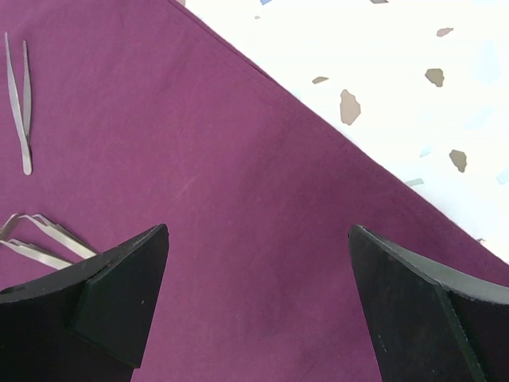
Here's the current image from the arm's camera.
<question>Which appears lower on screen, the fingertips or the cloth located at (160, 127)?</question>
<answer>the fingertips</answer>
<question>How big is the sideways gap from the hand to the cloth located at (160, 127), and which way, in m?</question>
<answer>left 0.076</answer>
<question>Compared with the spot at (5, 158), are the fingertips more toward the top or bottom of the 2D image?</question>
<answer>bottom</answer>
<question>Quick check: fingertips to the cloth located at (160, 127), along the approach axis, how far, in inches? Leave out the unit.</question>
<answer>4.4</answer>
